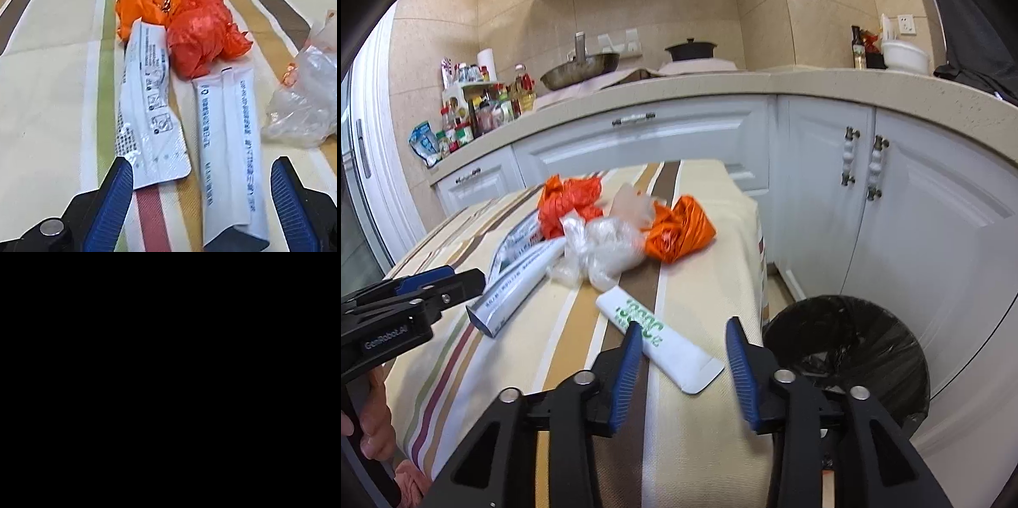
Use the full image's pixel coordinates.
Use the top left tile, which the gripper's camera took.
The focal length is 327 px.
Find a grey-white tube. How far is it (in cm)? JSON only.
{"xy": [231, 161], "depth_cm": 14.3}
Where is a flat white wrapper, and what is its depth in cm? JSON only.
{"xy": [149, 113], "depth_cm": 16.9}
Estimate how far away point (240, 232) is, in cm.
11.9
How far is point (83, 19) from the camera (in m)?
0.299
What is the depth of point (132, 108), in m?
0.172
